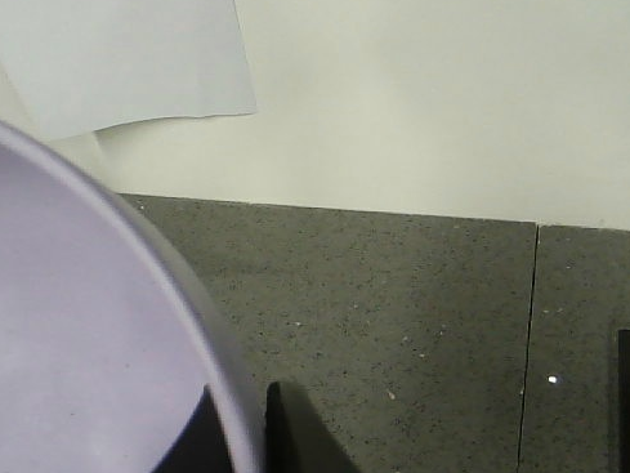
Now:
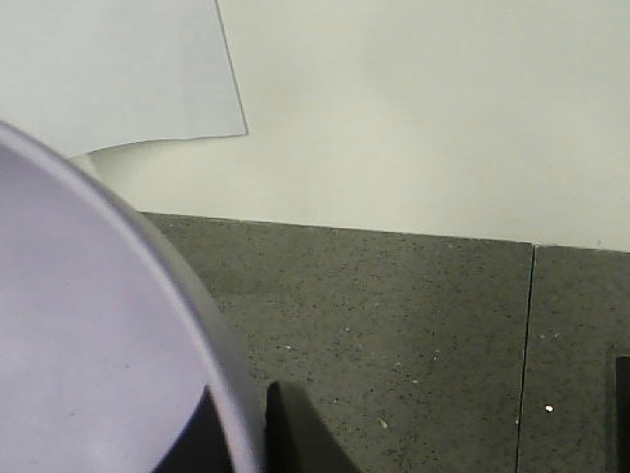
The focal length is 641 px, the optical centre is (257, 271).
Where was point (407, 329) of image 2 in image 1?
[414, 305]
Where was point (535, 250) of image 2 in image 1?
[539, 229]
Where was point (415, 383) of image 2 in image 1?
[422, 357]
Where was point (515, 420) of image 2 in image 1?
[520, 391]
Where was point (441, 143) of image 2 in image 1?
[448, 124]
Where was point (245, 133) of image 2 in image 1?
[255, 112]
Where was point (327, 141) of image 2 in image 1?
[336, 122]
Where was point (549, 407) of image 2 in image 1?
[552, 378]
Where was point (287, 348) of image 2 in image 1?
[297, 324]
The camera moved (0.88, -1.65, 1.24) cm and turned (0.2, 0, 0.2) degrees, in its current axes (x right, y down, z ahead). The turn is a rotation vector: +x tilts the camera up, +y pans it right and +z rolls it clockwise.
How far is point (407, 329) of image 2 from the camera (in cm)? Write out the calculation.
Same point in image 1: (414, 305)
Lens distortion: small
With the camera's turn undone = (414, 305) rotated by (-0.2, 0, -0.2) degrees = (414, 307)
Shift in y = 307 − 329 = -22 px
Pixels from centre = 307 − 271 = 36 px
Depth = (focal length × move down − pixels from centre × move ahead) / shift = (641 × (-1.65) − 36 × 1.24) / (-22) = (-1057.65 − 44.64) / (-22) = -1102.29 / (-22) = 50.1 cm
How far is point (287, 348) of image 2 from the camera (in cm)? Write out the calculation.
Same point in image 1: (297, 324)
Lens distortion: small
With the camera's turn undone = (297, 324) rotated by (-0.2, 0, -0.2) degrees = (297, 326)
Shift in y = 326 − 348 = -22 px
Pixels from centre = 326 − 271 = 55 px
Depth = (focal length × move down − pixels from centre × move ahead) / shift = (641 × (-1.65) − 55 × 1.24) / (-22) = (-1057.65 − 68.2) / (-22) = -1125.85 / (-22) = 51.2 cm
